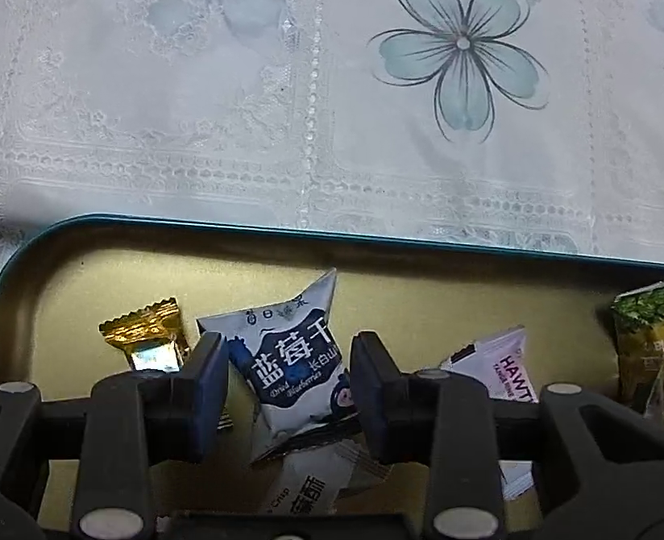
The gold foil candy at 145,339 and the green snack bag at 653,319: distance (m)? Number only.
0.195
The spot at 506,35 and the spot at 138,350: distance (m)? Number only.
0.200
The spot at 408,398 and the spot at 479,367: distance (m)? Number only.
0.116
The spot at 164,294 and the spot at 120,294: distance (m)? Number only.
0.017
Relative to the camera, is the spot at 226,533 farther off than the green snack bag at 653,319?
no
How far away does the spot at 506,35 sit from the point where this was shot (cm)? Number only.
24.3
